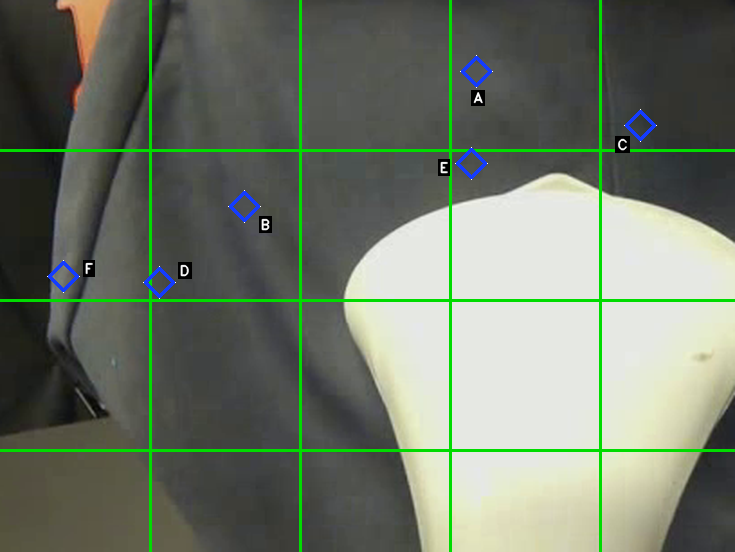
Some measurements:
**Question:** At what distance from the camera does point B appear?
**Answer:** Approximately 16.5 centimeters.

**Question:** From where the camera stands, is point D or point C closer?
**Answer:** Point C.

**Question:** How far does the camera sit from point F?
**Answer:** Approximately 15.1 centimeters.

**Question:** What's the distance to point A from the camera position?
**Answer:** Approximately 14.4 centimeters.

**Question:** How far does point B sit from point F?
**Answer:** Approximately 5.8 centimeters.

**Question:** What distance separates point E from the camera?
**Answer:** Approximately 14.6 centimeters.

